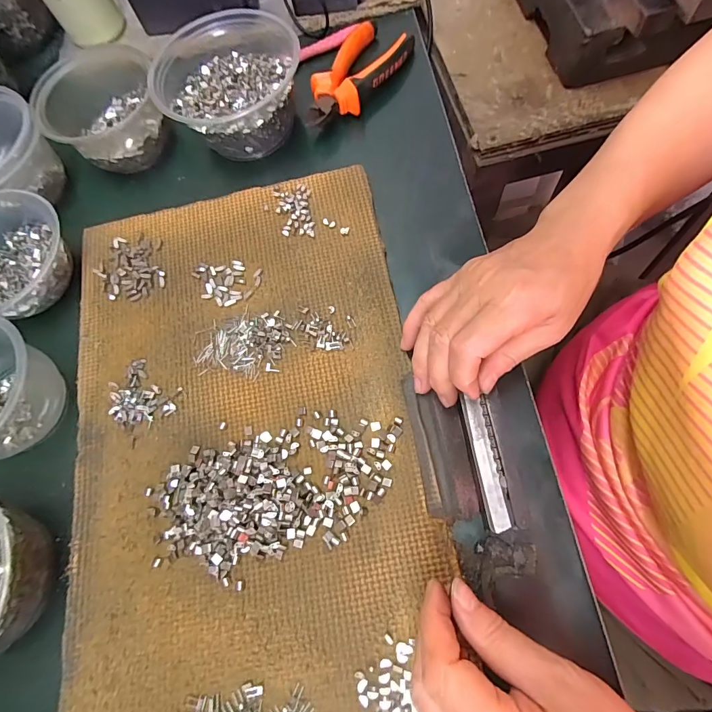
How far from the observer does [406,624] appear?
0.24 meters

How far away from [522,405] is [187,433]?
252 mm

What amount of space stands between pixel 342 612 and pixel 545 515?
145 millimetres

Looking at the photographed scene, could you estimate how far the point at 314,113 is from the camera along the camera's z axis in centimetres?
38.6

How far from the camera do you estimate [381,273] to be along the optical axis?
32.7 cm

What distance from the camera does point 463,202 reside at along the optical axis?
34.8 cm

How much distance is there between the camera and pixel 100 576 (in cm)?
27.6

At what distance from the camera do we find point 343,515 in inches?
10.33

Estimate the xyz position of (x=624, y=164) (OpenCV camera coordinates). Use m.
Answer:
(0.188, -0.134, 0.270)

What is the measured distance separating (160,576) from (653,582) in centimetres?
34.4

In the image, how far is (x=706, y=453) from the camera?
0.606 feet

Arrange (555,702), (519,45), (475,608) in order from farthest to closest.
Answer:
(519,45) > (475,608) > (555,702)

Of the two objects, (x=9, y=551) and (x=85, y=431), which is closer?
(x=9, y=551)

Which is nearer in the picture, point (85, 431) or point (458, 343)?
point (458, 343)

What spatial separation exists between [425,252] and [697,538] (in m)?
0.26

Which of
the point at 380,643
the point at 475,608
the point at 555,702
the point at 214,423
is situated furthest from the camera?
the point at 214,423

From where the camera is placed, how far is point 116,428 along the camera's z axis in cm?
31.2

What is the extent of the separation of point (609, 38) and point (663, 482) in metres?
0.40

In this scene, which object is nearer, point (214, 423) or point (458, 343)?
point (458, 343)

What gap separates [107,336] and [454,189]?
0.33 m

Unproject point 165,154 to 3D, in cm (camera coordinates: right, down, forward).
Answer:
(-18.9, -20.0, 40.6)

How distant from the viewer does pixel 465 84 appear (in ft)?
1.38

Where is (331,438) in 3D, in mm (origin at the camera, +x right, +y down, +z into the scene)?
(-17, 60, 283)
